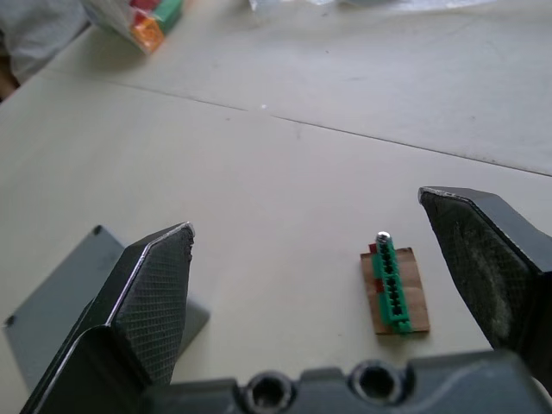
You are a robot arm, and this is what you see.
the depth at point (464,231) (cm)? Approximately 7.8 centimeters
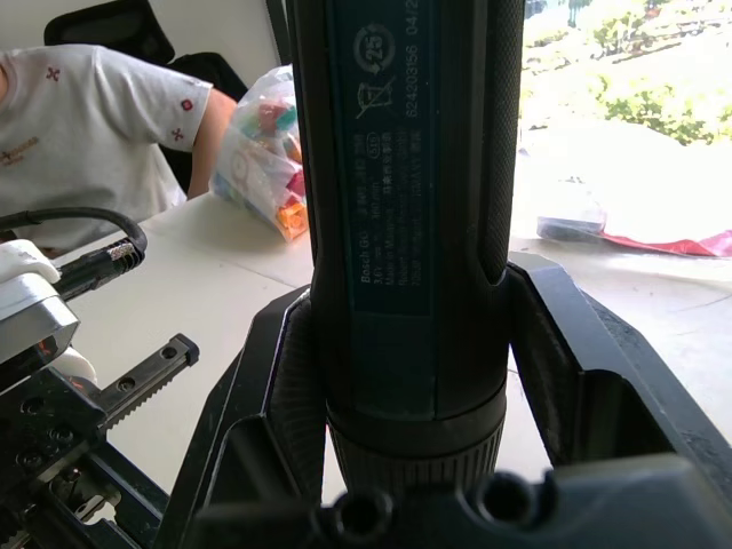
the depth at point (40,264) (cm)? Approximately 11.3 centimeters
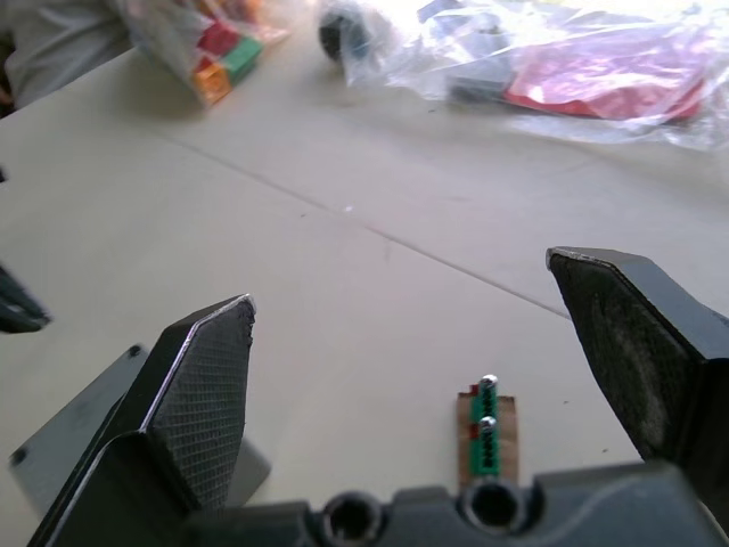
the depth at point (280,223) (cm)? Approximately 34.4 centimeters
